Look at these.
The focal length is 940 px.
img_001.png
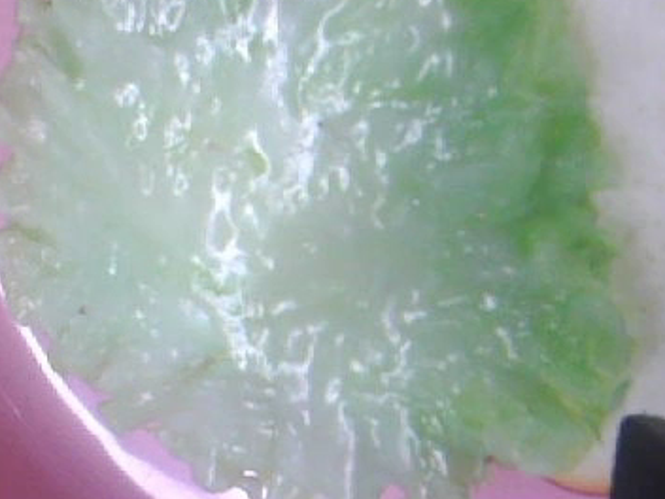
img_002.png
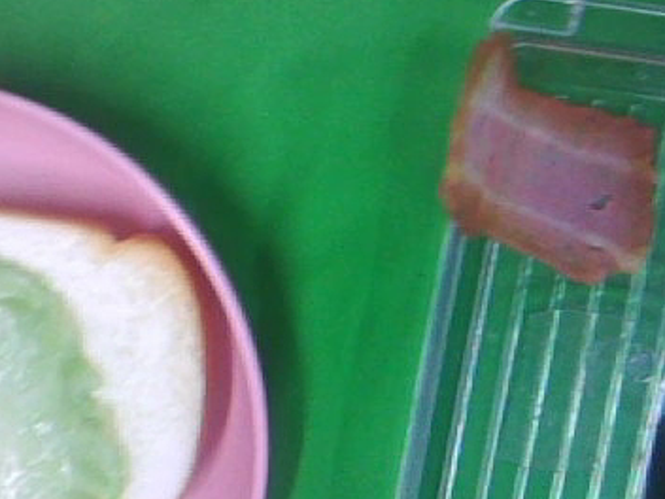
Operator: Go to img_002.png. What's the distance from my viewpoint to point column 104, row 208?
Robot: About 28.8 cm
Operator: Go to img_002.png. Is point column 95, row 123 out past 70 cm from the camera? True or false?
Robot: False
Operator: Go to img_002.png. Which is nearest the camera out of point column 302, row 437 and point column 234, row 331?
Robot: Point column 234, row 331
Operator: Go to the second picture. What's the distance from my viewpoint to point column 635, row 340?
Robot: About 29.9 cm
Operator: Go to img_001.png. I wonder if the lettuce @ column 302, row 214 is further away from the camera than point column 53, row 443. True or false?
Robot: False
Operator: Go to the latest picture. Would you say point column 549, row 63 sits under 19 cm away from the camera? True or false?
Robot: False
